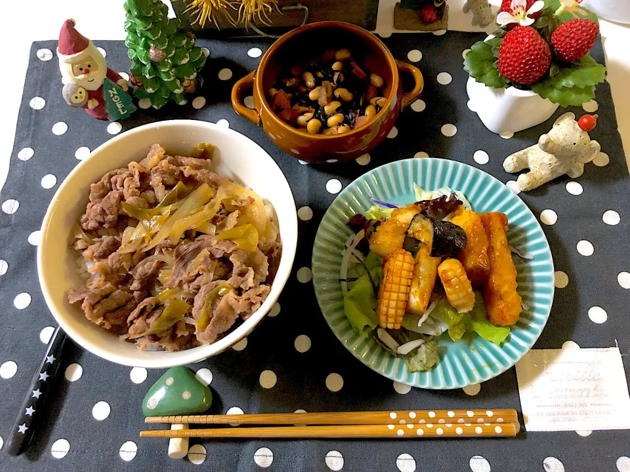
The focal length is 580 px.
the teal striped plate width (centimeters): 15.8
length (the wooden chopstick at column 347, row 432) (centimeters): 22.8
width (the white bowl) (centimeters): 15.9
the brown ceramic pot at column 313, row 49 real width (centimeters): 13.1
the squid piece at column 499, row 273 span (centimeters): 7.0
